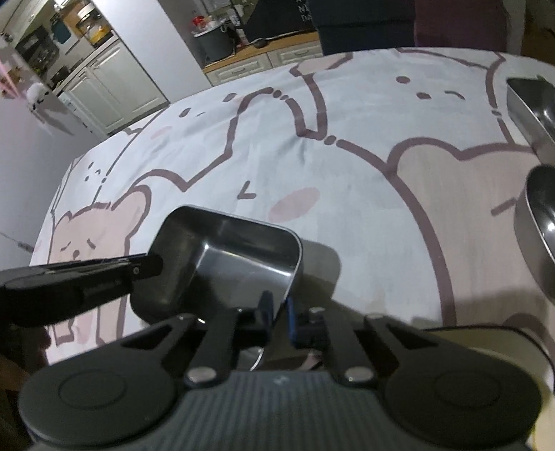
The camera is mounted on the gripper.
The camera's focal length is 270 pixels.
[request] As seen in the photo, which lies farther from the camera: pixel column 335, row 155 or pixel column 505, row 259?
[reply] pixel column 335, row 155
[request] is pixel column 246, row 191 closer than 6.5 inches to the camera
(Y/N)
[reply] N
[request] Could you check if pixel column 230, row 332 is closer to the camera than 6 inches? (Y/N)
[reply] Y
